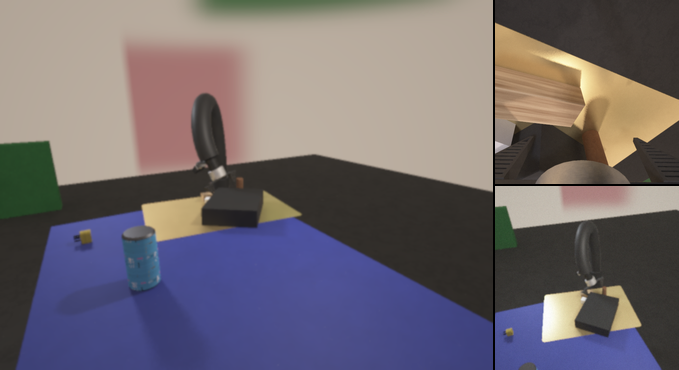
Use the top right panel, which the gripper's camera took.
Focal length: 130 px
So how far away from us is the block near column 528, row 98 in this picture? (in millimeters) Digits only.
96
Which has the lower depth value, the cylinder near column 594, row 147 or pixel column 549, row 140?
pixel column 549, row 140
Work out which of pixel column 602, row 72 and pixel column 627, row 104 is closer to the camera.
pixel column 602, row 72
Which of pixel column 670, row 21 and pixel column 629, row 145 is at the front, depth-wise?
pixel column 629, row 145
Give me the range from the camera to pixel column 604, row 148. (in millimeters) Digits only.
248
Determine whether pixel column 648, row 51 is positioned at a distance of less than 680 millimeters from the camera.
No
